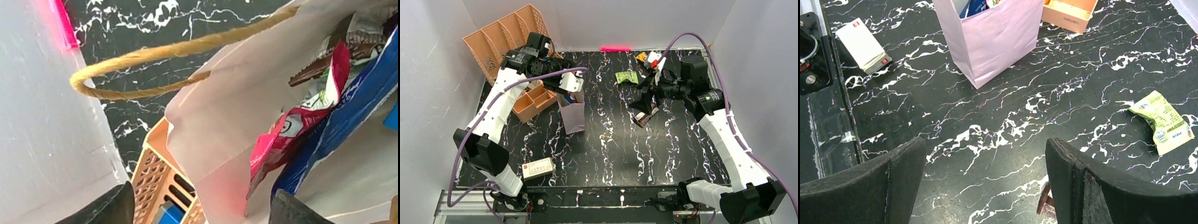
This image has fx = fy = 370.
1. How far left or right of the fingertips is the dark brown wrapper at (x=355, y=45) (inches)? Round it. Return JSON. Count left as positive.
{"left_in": -3}
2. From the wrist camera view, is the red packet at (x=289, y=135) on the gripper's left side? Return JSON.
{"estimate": false}
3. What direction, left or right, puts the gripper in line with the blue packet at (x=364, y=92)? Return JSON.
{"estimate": "right"}
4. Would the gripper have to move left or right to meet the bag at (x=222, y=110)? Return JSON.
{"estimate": "right"}
